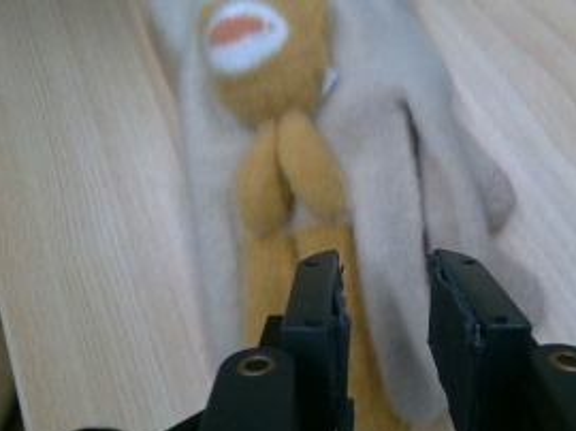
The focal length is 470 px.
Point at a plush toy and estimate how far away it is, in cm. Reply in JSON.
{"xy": [336, 163], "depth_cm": 15.5}
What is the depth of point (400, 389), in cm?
12.7
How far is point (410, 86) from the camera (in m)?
0.162
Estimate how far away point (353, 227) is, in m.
0.149
